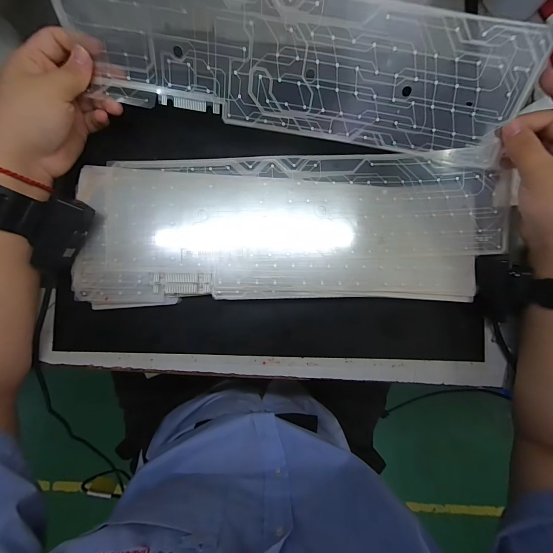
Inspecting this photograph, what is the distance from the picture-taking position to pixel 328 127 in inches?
11.72

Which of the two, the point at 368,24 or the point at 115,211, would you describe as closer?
the point at 368,24

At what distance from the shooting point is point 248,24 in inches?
9.90

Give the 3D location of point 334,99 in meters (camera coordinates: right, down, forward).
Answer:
(0.057, -0.175, 0.284)

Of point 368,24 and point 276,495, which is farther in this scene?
point 276,495

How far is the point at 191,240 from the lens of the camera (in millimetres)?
296

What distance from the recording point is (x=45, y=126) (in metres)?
0.251

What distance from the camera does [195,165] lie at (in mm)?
303

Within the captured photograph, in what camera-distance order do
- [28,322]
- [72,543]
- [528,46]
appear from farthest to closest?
[28,322] > [528,46] > [72,543]

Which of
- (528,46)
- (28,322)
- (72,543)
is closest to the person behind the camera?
(72,543)

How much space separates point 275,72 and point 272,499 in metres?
0.426

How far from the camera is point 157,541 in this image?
0.207 m

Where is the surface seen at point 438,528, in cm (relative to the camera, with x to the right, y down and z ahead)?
(20.6, 32.0, 36.5)

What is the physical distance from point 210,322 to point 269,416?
15.7cm

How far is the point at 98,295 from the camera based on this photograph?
295mm

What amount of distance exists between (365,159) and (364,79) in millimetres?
72

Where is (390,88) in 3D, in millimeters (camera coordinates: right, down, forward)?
(110, -180, 276)

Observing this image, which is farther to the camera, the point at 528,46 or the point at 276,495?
the point at 276,495

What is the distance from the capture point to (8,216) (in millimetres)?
250

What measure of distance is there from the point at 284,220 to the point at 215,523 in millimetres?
273

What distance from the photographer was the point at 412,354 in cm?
32.7

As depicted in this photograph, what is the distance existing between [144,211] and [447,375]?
1.248 ft

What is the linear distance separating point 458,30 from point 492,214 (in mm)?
172
